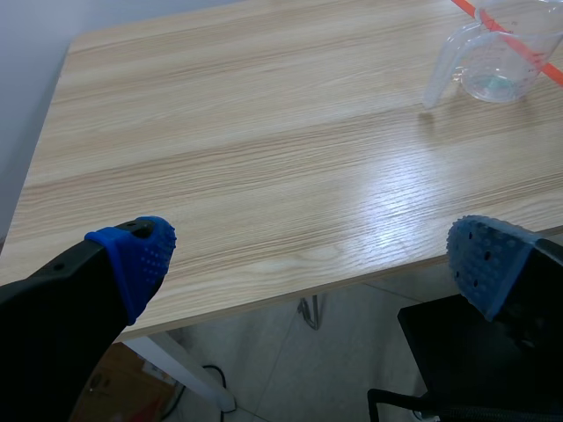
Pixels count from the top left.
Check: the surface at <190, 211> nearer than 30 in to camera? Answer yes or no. Yes.
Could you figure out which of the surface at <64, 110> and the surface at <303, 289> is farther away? surface at <64, 110>
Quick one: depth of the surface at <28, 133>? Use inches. 23.3
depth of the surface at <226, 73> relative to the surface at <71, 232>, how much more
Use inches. 5.8
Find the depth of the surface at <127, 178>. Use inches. 15.4
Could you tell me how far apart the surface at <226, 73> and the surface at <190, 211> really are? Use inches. 9.8
